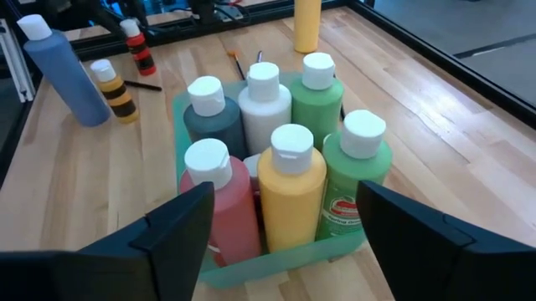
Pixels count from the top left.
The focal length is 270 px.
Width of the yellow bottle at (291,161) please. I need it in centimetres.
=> Approximately 4.4 cm.
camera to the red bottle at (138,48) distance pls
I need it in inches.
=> Approximately 19.5 in.
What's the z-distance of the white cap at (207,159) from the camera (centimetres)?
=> Approximately 16.5 cm.
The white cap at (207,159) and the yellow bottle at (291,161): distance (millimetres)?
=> Approximately 51 mm.
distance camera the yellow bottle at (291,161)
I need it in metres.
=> Approximately 0.171 m.
